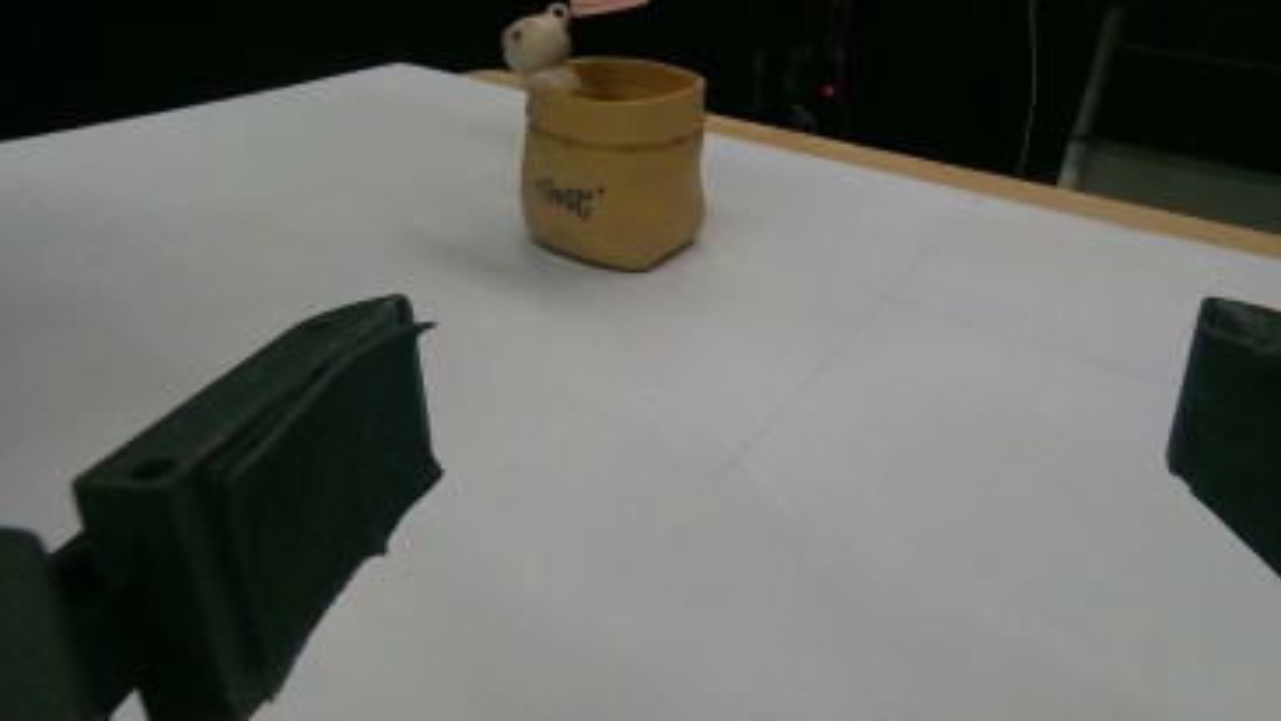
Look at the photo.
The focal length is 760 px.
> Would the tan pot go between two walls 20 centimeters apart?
yes
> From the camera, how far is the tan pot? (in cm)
The depth is 31.2 centimeters.
